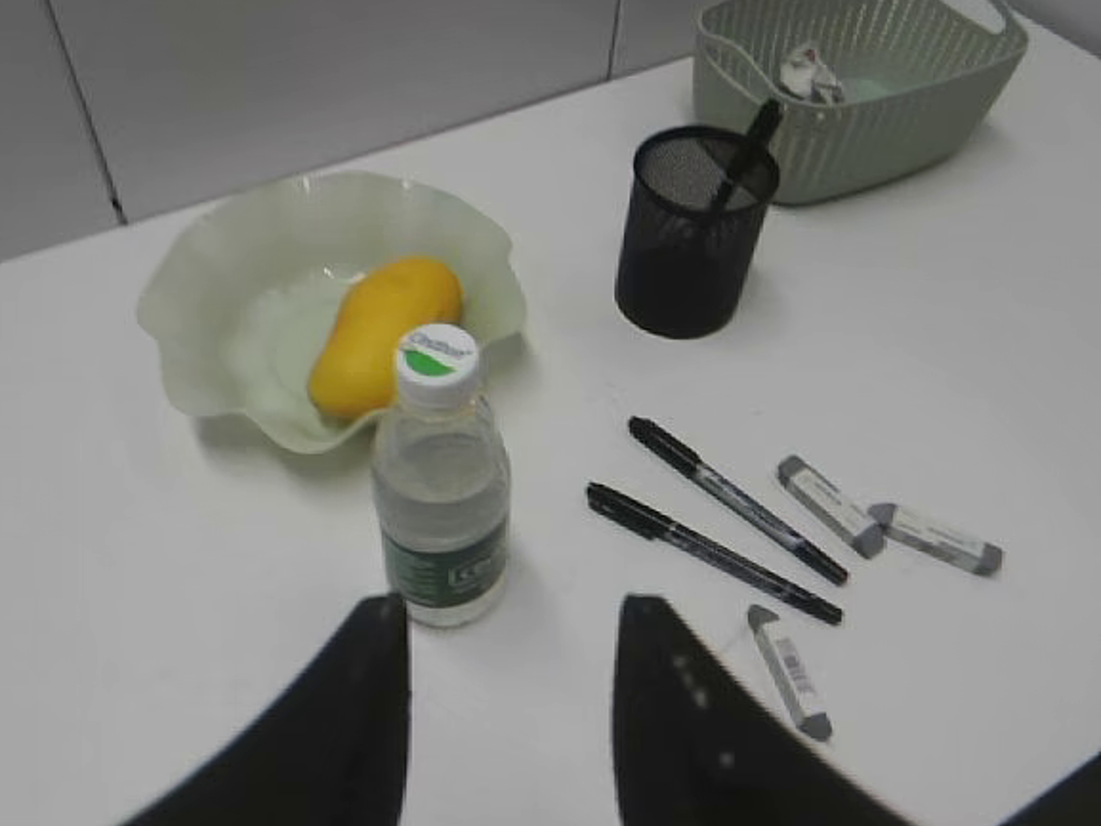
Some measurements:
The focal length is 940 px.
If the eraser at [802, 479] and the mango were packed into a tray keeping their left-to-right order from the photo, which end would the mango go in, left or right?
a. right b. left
b
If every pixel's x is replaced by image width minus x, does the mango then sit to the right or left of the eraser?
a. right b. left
a
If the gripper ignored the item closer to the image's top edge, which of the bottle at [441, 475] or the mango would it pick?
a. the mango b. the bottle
b
